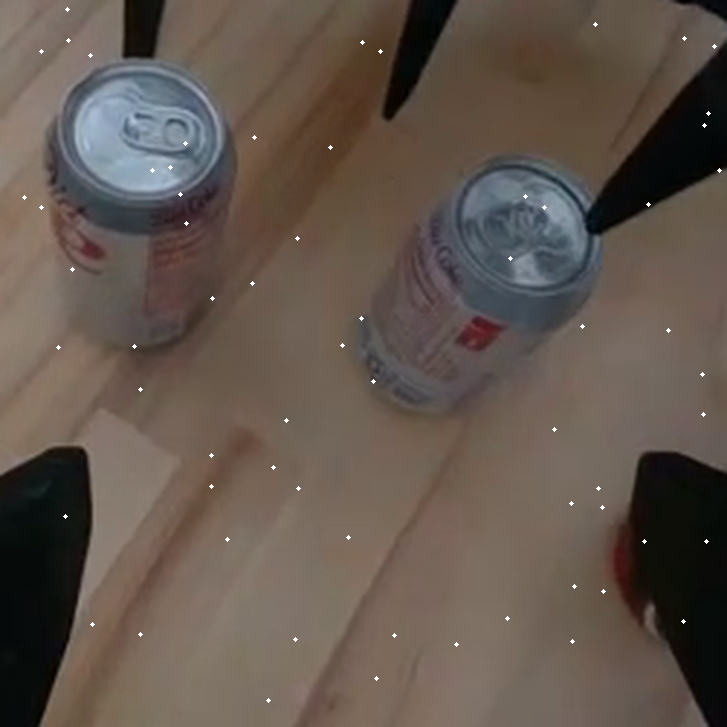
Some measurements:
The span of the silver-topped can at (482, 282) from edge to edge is 6 centimetres.
